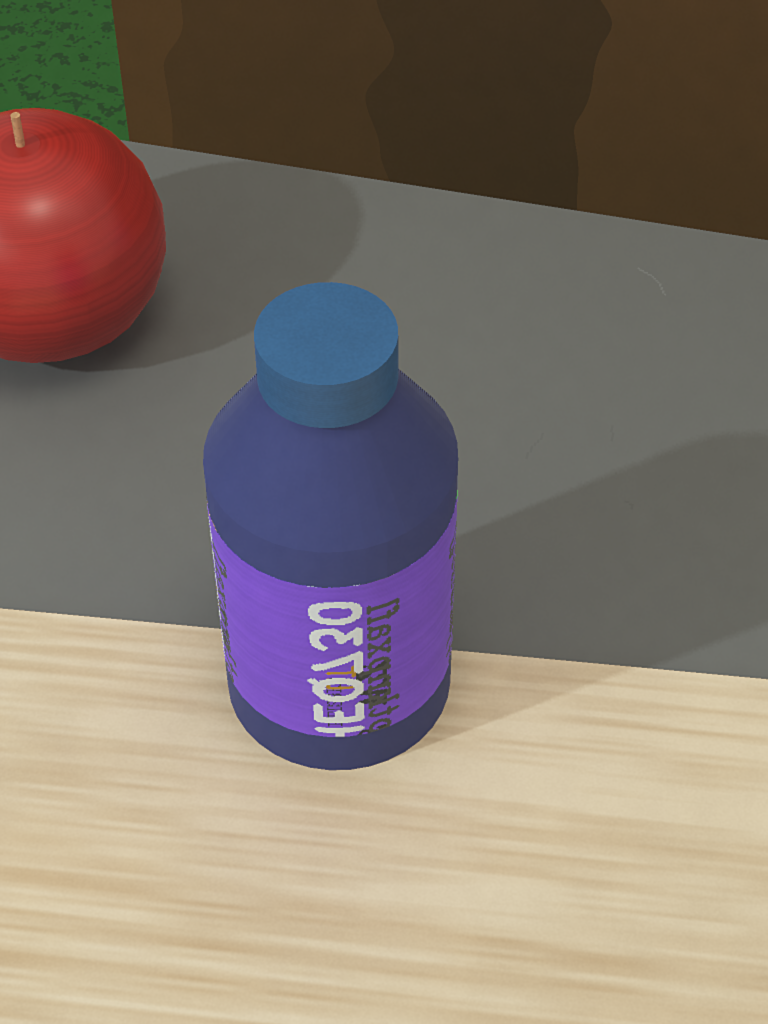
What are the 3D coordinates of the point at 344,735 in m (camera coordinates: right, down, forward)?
(-0.009, 0.054, 0.487)

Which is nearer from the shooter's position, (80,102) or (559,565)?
(559,565)

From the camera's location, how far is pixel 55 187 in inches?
21.46

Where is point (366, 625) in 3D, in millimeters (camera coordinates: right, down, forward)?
(-4, 25, 454)

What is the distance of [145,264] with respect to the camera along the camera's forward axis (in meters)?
0.564

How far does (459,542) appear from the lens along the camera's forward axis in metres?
0.548

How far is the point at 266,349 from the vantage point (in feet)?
1.374

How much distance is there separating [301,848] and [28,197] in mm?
190

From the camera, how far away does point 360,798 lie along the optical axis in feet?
1.620

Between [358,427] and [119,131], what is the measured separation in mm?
1399

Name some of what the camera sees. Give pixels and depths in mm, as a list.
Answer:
- bottle (333, 535): 432 mm

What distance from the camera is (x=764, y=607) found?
534 mm

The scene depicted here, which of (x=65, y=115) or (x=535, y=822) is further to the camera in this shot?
(x=65, y=115)

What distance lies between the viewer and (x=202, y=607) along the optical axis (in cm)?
53.5

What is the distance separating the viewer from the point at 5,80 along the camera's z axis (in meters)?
1.816

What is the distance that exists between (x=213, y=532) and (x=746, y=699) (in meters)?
0.147

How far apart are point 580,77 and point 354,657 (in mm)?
457

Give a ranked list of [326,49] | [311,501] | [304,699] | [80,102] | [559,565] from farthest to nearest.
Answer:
[80,102] > [326,49] > [559,565] > [304,699] > [311,501]
